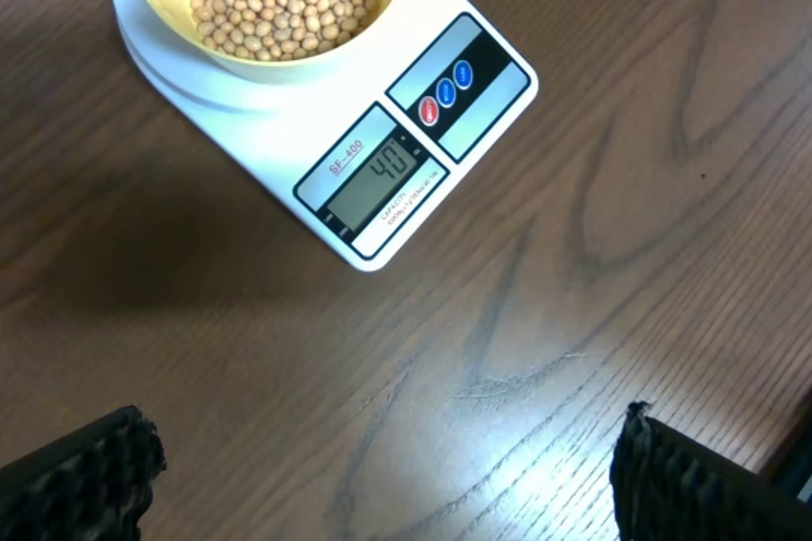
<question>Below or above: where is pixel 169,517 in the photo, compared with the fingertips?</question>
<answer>Below</answer>
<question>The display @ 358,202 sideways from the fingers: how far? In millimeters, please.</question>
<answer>Left: 17 mm</answer>
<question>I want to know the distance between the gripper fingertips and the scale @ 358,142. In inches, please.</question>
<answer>7.6 in</answer>
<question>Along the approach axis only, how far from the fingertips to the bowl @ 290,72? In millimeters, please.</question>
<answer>167 mm</answer>
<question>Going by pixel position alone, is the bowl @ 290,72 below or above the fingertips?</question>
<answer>Above</answer>
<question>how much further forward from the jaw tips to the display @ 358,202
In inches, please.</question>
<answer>7.0 in</answer>
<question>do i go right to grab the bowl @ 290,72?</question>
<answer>Nope</answer>
